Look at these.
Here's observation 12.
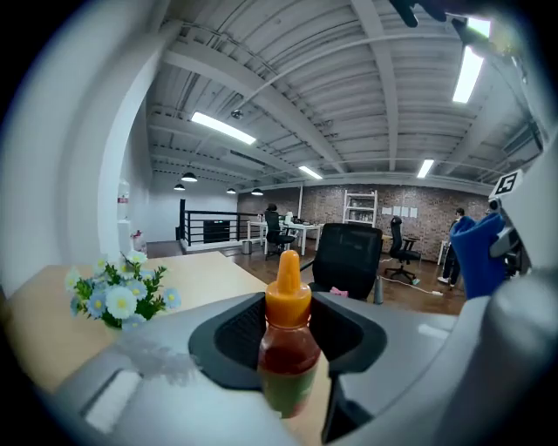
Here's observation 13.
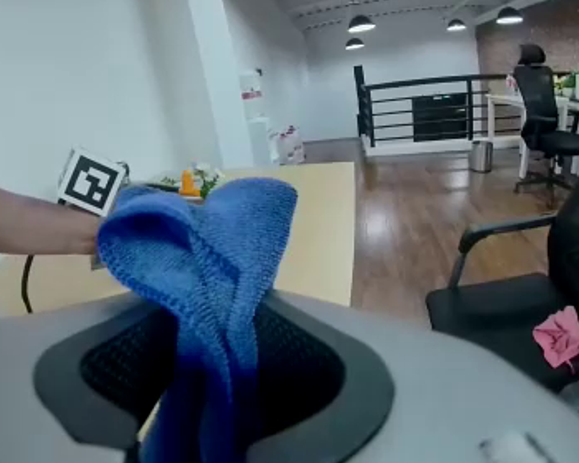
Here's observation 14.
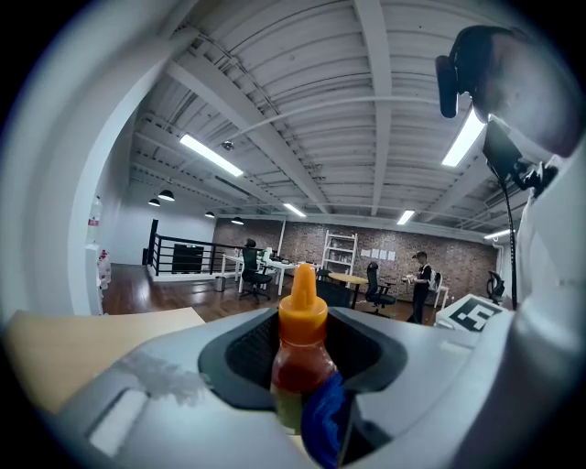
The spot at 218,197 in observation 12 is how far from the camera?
5.84 meters
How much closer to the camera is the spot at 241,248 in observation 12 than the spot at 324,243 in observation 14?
1.55 meters
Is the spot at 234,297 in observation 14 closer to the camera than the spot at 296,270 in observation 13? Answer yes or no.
no
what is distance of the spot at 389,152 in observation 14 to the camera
1.83 meters
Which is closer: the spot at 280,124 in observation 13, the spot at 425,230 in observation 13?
the spot at 425,230 in observation 13
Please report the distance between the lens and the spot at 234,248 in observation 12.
3.42 meters
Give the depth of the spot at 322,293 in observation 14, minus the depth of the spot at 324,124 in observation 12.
-1.16 meters
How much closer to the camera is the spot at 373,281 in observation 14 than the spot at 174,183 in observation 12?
1.94 meters
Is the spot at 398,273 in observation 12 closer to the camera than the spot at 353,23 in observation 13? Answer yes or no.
yes
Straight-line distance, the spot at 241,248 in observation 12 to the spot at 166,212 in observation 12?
4.02 meters
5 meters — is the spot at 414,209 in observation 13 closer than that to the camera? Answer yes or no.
yes
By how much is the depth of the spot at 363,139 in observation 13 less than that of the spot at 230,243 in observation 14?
1.71 meters
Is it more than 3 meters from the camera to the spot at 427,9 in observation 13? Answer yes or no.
yes
